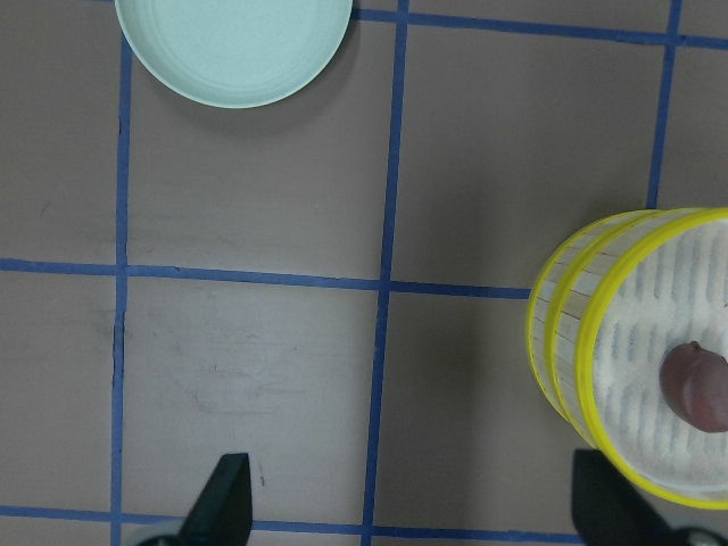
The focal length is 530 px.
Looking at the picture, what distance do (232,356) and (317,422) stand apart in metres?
0.10

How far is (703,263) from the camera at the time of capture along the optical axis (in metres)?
0.40

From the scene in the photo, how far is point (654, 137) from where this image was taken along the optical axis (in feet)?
1.58

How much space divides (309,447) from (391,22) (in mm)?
397

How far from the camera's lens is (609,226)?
0.44 metres

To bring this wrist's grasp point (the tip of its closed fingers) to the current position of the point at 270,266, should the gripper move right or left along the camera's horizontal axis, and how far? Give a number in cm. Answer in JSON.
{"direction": "left", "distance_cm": 10.3}

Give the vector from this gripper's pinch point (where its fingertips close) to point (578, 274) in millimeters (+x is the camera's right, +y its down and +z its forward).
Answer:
(152, -56, 251)

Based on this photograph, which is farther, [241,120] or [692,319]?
[241,120]

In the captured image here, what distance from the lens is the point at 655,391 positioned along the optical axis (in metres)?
0.41

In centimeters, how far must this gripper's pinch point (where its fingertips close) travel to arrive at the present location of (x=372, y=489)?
37.5

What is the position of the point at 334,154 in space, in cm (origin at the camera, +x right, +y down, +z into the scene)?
(-3.1, -10.7, 47.6)

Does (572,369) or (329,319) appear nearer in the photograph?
(572,369)

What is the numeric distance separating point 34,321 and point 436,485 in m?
0.41

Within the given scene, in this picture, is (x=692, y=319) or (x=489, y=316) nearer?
(x=692, y=319)

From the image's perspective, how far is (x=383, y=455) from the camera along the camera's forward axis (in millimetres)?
501

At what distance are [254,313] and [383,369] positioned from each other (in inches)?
5.18

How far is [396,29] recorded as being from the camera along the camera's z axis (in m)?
0.47

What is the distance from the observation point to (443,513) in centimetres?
50.8

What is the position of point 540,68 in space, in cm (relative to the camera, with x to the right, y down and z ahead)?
(15.5, -18.3, 47.3)

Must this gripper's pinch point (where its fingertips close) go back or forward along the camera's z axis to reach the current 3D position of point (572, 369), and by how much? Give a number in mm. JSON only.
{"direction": "forward", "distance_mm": 220}

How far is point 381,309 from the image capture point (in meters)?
0.49

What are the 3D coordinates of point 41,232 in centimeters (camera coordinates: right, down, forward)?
(-29.7, -3.6, 47.5)

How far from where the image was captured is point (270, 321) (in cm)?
48.8

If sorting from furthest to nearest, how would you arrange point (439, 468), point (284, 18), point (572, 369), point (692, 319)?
point (439, 468)
point (284, 18)
point (692, 319)
point (572, 369)

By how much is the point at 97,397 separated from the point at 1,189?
0.680ft

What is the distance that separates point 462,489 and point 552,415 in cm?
11.2

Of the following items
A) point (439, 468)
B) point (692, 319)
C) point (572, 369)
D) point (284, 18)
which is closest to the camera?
point (572, 369)
